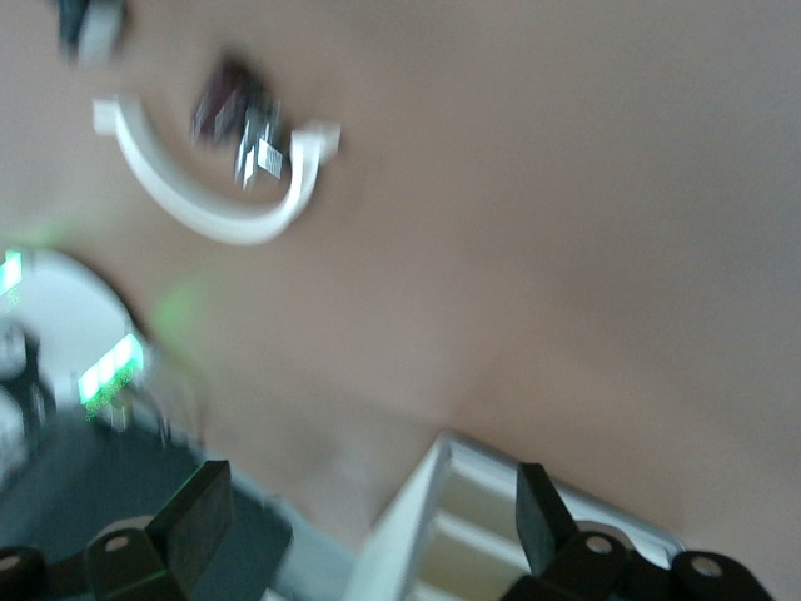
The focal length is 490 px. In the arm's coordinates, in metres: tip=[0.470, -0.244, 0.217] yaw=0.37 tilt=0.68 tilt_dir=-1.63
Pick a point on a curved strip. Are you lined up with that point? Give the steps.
Curved strip: at (223, 223)
Going straight down, the gripper lands at: (491, 195)
Error right in the picture ≈ -0.214 m
Error up in the picture ≈ -0.048 m
Picture right, in the arm's axes = (cos(yaw), sin(yaw)) = (cos(0.37), sin(0.37)) = (0.932, 0.362)
Picture up, in the arm's axes = (-sin(yaw), cos(yaw)) = (-0.362, 0.932)
Move = error right × picture right + error up × picture up = -0.214 × (0.932, 0.362) + (-0.048) × (-0.362, 0.932) = (-0.182, -0.122) m
Goal = tip + move = (0.470, -0.244) + (-0.182, -0.122) = (0.288, -0.366) m
Length of the move = √((-0.182)² + (-0.122)²) = 0.219 m
Lined up (within 0.02 m)? 0.219 ≥ 0.02, so no
